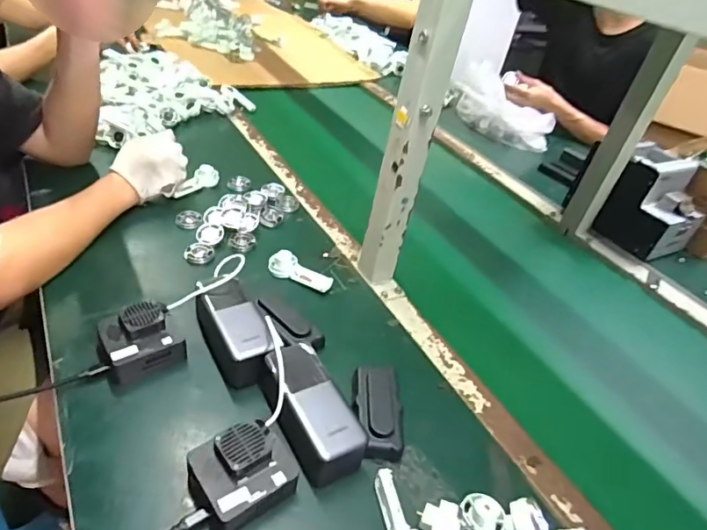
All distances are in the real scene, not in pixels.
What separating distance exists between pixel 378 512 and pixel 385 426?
7.7 centimetres

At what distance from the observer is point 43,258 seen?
1.861ft

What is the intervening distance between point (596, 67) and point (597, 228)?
62.4 centimetres

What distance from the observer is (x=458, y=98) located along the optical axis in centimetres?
132.6

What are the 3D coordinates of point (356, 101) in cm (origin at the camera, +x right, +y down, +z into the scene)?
(0.5, -41.9, 126.7)

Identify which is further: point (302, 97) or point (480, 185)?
point (302, 97)

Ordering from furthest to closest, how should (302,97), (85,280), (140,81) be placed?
(302,97)
(140,81)
(85,280)

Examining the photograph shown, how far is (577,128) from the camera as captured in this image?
123.0 centimetres

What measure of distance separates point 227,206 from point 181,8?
3.691ft

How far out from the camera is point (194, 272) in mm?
662

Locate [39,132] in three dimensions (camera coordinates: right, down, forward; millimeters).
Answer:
(-486, -204, 735)

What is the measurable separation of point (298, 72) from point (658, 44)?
86.1 centimetres

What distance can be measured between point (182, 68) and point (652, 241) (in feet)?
3.312

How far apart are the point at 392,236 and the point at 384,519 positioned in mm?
344

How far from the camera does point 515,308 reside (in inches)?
30.88

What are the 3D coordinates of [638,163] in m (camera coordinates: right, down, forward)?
(0.463, -0.166, 0.838)

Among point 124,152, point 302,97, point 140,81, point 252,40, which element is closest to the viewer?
point 124,152

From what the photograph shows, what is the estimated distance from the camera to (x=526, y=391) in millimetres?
666

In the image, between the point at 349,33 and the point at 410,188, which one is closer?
the point at 410,188

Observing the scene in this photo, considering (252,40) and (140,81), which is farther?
(252,40)

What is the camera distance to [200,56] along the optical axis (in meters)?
1.283

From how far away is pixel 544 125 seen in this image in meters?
1.255

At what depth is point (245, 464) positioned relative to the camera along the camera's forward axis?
419 millimetres
